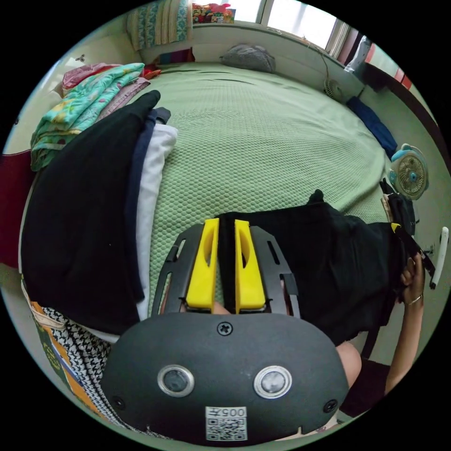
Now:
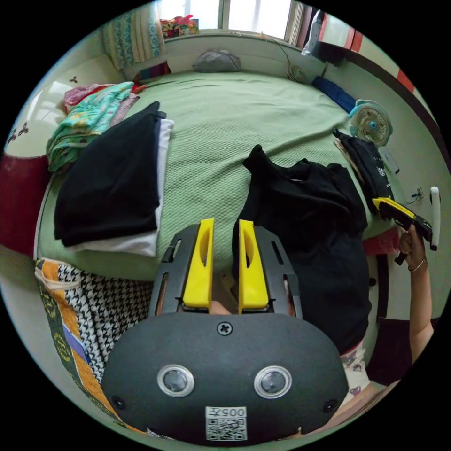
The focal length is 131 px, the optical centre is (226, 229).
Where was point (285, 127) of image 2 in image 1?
[338, 169]
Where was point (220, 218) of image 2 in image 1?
hidden
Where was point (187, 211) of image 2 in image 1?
hidden
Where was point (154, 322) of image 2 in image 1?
on the gripper
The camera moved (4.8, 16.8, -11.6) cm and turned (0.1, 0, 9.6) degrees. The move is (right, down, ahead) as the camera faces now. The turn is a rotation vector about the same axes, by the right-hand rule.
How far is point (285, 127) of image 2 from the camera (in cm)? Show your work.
Match in image 1: (338, 169)
Lens distortion: too large to triangulate
Depth by eye ~ 36.3 cm
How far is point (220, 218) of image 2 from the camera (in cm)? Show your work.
Match in image 1: hidden, so can't triangulate
Depth by eye ~ 27.5 cm
